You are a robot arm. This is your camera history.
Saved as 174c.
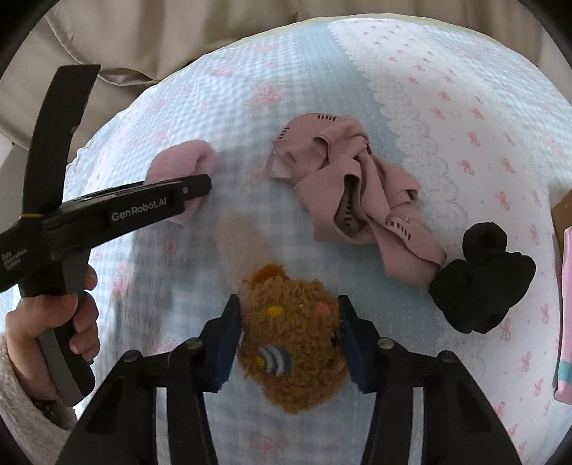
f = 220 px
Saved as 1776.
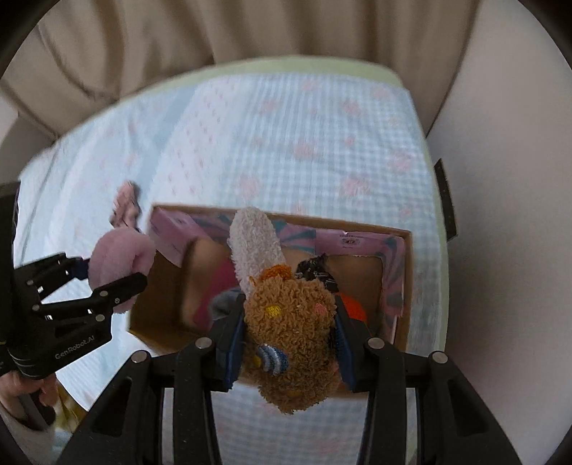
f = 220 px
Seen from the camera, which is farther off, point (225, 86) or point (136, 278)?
point (225, 86)

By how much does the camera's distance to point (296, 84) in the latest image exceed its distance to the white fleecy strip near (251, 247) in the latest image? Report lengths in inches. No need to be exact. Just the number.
11

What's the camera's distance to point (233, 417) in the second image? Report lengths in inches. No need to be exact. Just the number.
9

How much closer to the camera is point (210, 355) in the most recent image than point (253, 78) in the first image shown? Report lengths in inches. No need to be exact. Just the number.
7

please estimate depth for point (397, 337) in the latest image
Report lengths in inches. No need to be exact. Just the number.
7

